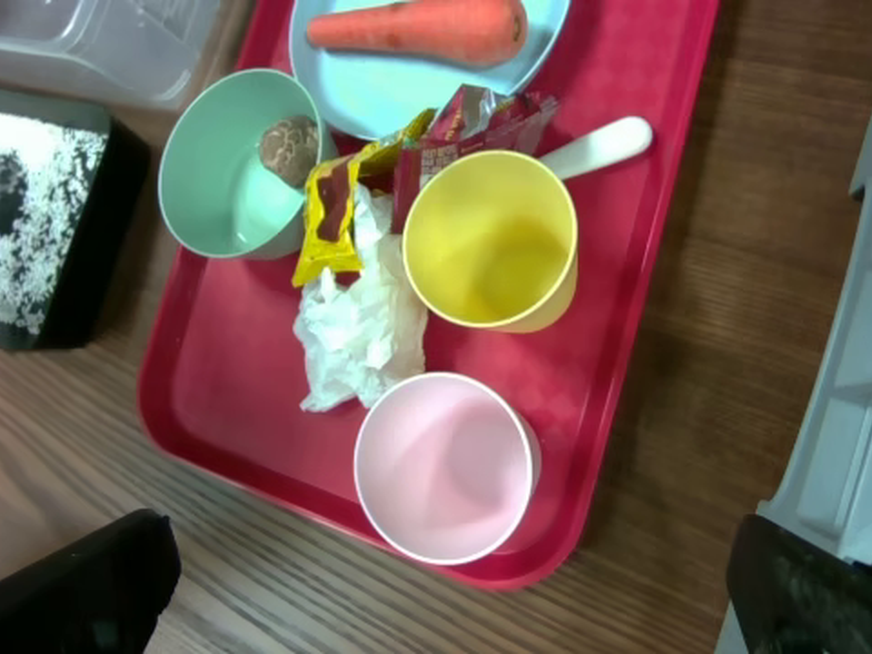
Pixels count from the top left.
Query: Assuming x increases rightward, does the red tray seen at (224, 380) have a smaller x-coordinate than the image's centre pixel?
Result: Yes.
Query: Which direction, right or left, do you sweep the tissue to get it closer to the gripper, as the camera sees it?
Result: Right.
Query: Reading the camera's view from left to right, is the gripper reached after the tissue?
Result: Yes.
